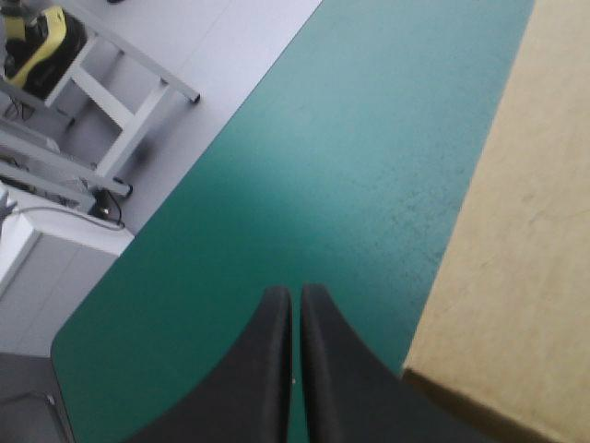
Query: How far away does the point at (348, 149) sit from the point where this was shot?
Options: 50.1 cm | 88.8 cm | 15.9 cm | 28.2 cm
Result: 50.1 cm
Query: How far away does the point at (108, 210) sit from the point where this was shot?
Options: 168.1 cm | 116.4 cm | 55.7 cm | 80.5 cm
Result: 168.1 cm
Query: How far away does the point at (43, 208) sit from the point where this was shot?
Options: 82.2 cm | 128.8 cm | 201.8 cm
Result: 128.8 cm
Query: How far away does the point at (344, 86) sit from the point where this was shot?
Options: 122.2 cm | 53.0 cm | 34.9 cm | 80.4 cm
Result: 53.0 cm
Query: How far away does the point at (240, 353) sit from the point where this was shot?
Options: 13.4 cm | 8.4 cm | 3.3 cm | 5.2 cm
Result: 8.4 cm
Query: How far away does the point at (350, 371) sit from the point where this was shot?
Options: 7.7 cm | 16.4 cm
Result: 7.7 cm
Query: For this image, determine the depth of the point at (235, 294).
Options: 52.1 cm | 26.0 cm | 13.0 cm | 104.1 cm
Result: 52.1 cm
